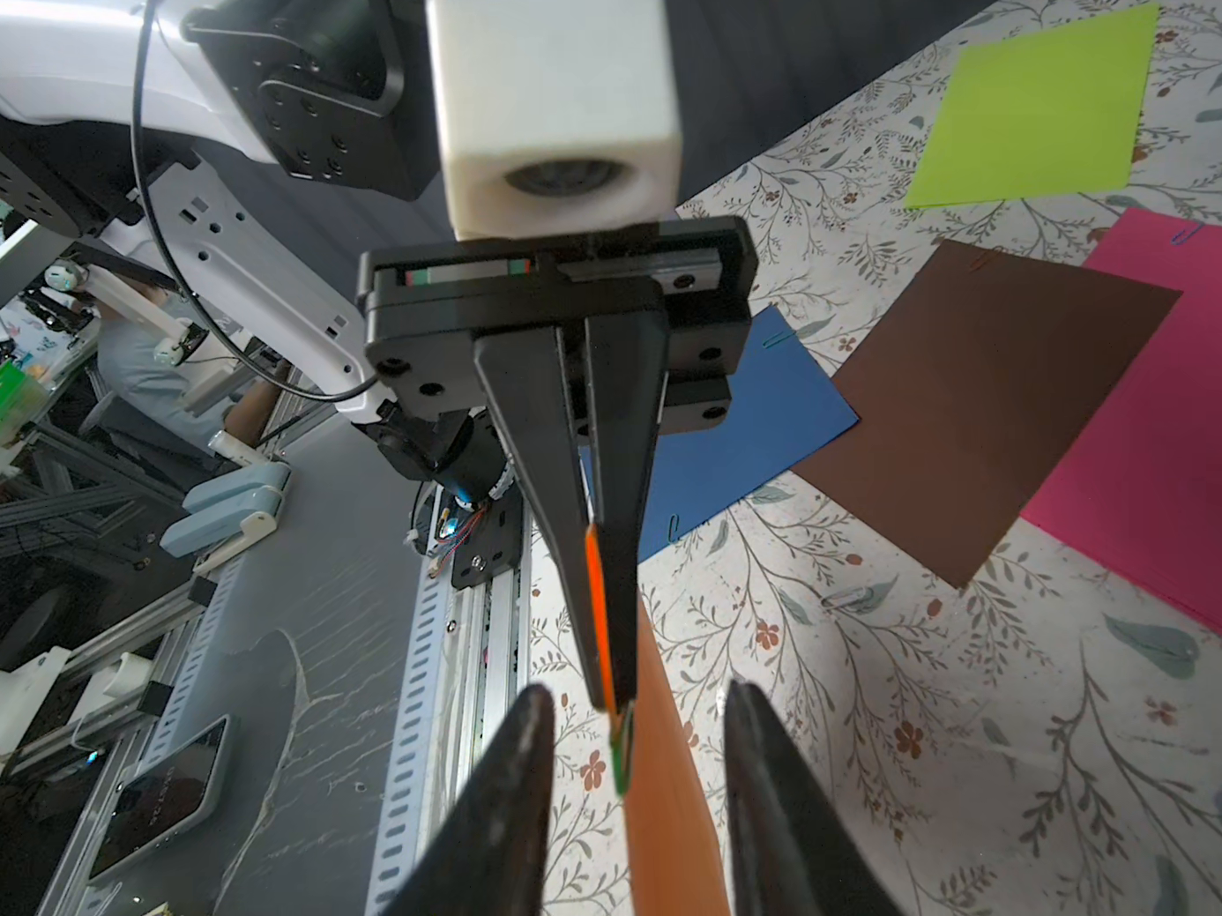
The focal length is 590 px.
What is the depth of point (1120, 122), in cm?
43.4
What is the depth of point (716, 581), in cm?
39.3
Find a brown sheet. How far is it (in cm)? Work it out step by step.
Position in the image: (984, 369)
Endpoints: (869, 524), (1059, 264)
Size in pixels = sqrt((1059 - 869)**2 + (524 - 264)**2) = 322 px
Physical size ~ 20.7 cm
Distance from the camera = focal length * physical size / size in pixels = 590 * 20.7 / 322 = 37.9 cm
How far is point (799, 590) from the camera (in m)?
0.359
